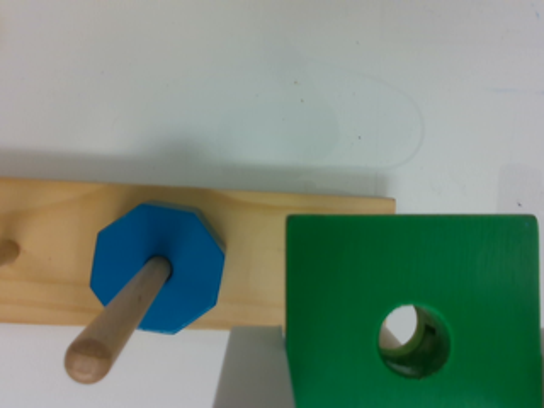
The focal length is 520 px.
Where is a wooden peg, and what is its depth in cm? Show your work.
Location: (114, 327)
Edge pixels: (104, 309), (134, 329)
Size in the image = √((134 - 104)² + (329 - 309)²) = 36 px
Real size ≈ 1.3 cm
Depth = focal length · real size / size in the image = 520 · 1.3 / 36 = 18.8 cm
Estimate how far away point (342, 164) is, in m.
0.332
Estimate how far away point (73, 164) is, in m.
0.325
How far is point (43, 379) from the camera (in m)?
0.331
